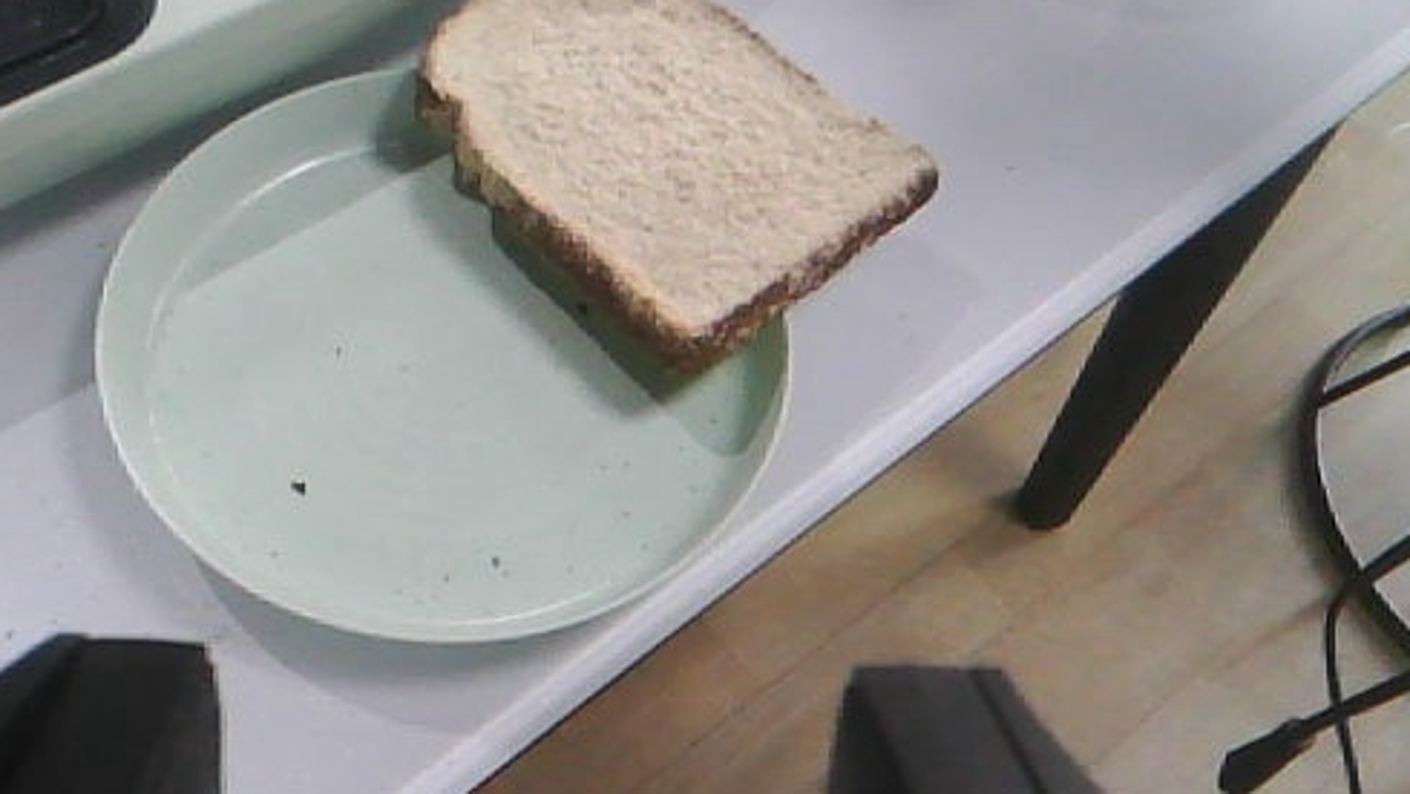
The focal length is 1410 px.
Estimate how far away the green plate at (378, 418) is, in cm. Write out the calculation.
Real span ≈ 17.6 cm
Edges: (143, 210), (677, 566)
Span in pixels = √((677 - 143)² + (566 - 210)²) = 642 px
Depth = focal length · real span / span in pixels = 1410 · 17.6 / 642 = 38.7 cm
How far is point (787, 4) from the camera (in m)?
0.492
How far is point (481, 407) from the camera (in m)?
0.390
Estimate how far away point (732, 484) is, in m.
0.376
